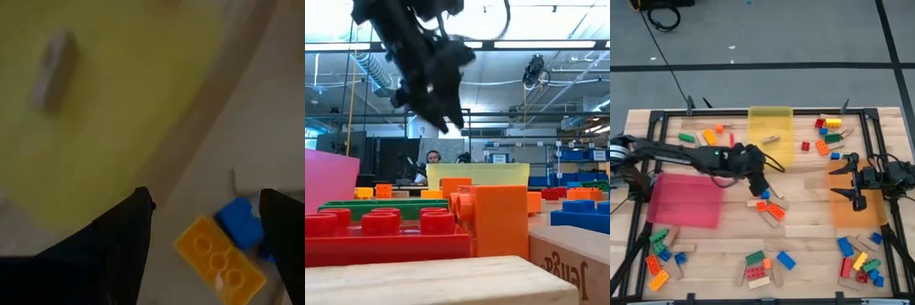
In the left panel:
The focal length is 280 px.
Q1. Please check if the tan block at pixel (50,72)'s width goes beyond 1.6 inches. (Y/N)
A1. N

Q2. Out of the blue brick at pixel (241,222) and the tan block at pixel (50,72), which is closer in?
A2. blue brick

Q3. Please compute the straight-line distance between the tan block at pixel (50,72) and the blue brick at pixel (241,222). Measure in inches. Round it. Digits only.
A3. 8

